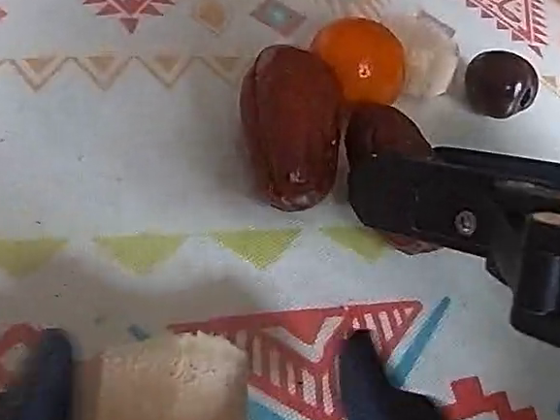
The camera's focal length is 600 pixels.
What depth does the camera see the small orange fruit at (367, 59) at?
Approximately 17.4 cm
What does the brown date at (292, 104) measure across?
Approximately 2.6 cm
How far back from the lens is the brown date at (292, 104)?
Approximately 15.3 cm
